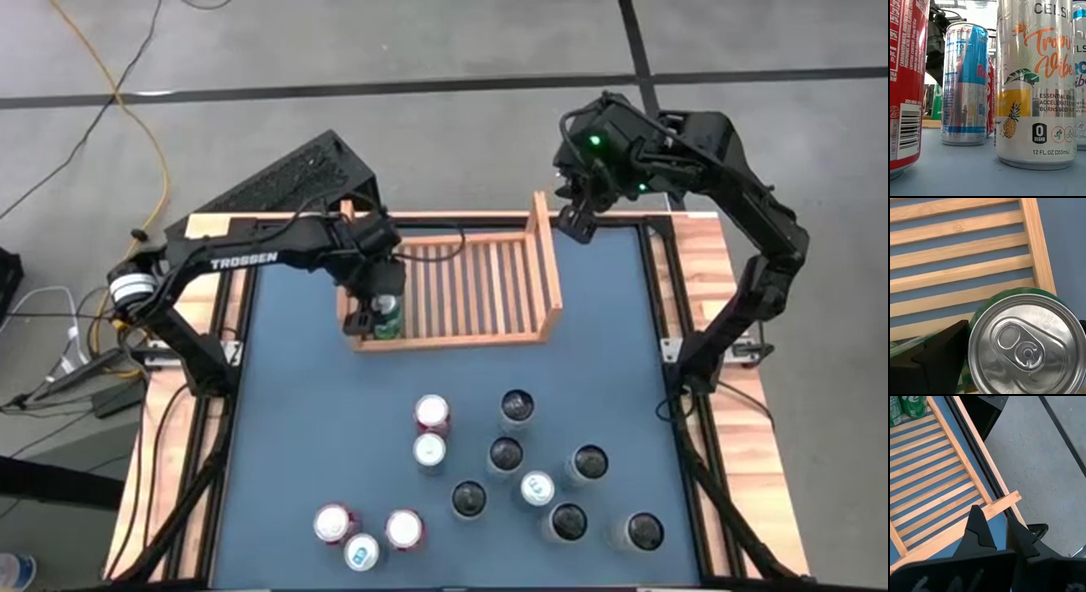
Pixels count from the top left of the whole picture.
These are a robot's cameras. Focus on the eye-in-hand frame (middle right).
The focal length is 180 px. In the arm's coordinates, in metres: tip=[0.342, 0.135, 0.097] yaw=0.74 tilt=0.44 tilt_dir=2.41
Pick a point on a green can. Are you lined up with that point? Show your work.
Green can: at (1026, 345)
Spot straight below the gripper: (1023, 328)
Error right in the picture ~ 0.001 m
Error up in the picture ~ -0.008 m
Picture right, in the arm's axes = (cos(yaw), sin(yaw)) = (cos(0.74), sin(0.74)) = (0.738, 0.674)
Picture up, in the arm's axes = (-sin(yaw), cos(yaw)) = (-0.674, 0.738)
Move = error right * picture right + error up * picture up = 0.001 * (0.738, 0.674) + (-0.008) * (-0.674, 0.738) = (0.006, -0.005) m
Target = tip + move = (0.342, 0.135) + (0.006, -0.005) = (0.348, 0.130) m
Length of the move = sqrt(0.006**2 + (-0.005)**2) = 0.008 m
Lined up (within 0.02 m)? 0.008 < 0.02, so yes
